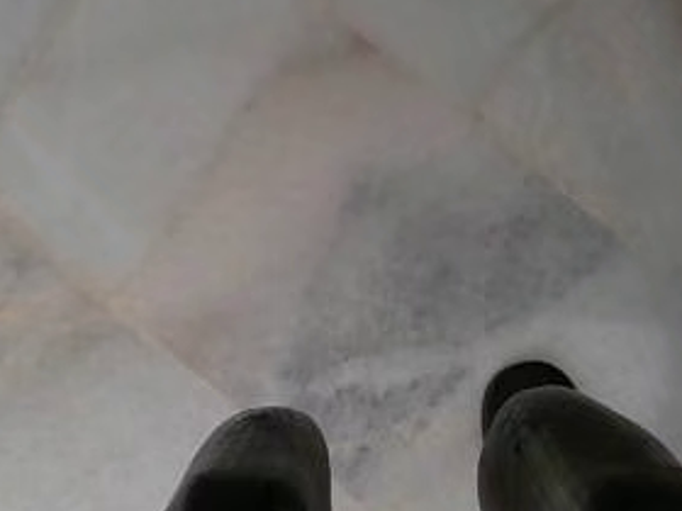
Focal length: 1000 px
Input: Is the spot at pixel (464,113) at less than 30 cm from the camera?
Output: no
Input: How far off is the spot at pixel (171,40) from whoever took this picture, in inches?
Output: 27.7
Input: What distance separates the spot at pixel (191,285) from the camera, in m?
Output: 0.683
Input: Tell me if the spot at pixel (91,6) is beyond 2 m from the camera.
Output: no
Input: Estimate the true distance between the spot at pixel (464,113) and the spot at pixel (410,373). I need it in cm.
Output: 18.1
